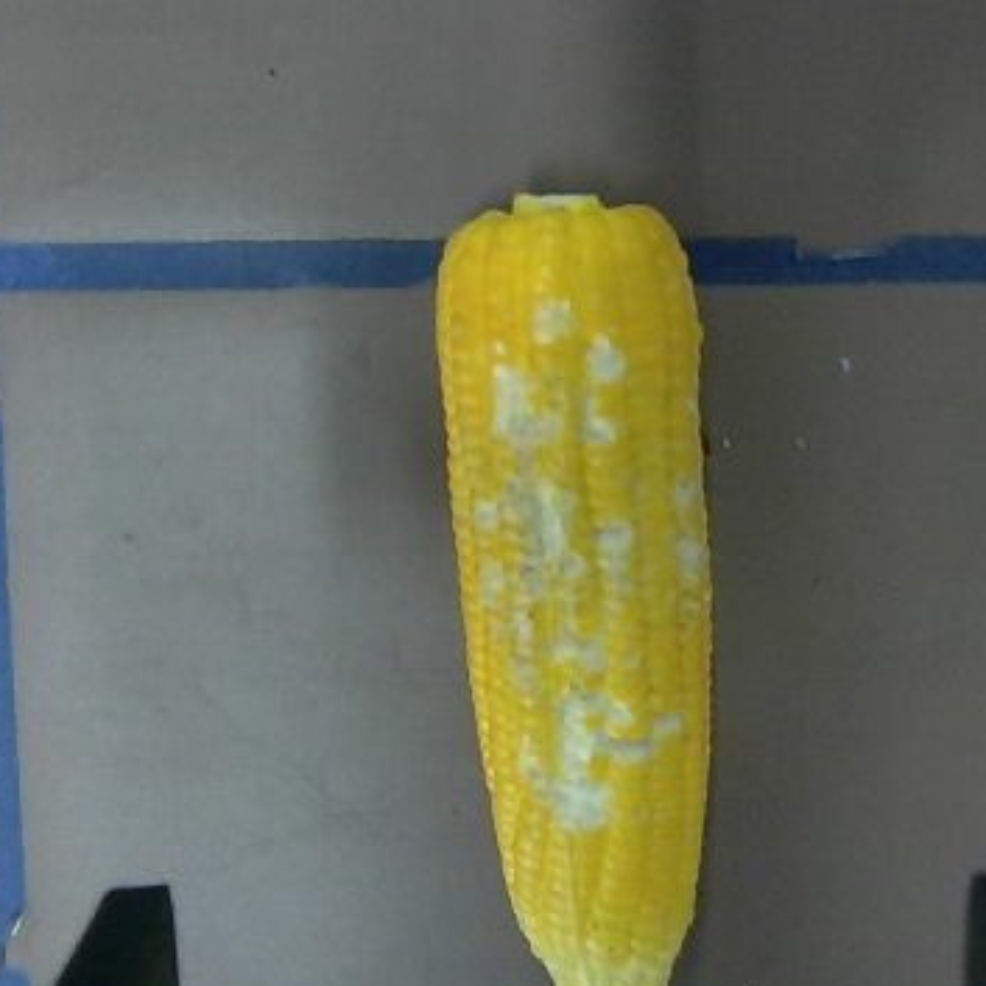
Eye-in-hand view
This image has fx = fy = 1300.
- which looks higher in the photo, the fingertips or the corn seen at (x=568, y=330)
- the corn seen at (x=568, y=330)
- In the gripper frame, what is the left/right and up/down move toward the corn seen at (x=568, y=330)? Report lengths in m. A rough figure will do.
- right by 0.01 metres / up by 0.07 metres
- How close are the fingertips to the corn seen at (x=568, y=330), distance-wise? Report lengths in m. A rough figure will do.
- 0.11 metres
